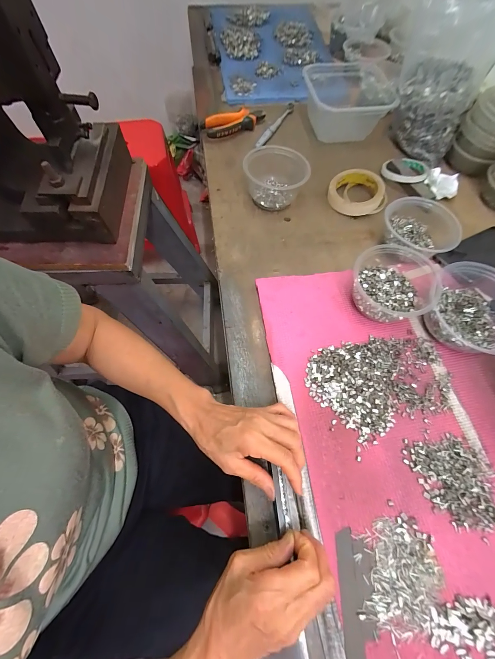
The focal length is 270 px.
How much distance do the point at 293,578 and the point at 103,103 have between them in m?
1.645

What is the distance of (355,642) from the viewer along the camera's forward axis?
0.257 meters

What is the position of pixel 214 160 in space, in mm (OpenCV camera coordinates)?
(-71, -362, 569)

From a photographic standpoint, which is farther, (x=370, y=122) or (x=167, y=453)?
(x=370, y=122)

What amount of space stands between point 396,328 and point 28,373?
44.6cm

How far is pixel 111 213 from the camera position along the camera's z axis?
49.7 centimetres

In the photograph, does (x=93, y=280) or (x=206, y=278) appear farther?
(x=206, y=278)

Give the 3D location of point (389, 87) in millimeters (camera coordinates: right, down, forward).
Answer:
(341, -581, 636)

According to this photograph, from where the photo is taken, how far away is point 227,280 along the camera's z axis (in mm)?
438

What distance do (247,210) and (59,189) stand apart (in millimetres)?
309

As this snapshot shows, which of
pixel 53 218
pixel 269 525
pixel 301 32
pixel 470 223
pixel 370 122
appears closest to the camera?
pixel 269 525

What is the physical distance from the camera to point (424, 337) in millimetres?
390

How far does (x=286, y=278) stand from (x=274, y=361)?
0.141m

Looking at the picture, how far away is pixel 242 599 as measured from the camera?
0.719 feet

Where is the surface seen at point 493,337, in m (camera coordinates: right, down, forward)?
(0.351, 0.011, 0.377)

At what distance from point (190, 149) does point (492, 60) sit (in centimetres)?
127.3

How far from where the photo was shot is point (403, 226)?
45.4 centimetres

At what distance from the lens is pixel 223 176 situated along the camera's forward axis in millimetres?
535

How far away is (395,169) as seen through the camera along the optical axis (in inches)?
21.74

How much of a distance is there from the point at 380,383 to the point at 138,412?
0.393 meters

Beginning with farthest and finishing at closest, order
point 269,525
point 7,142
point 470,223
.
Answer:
point 470,223 → point 7,142 → point 269,525

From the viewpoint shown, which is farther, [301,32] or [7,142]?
[301,32]

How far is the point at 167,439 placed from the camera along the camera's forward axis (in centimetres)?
46.4
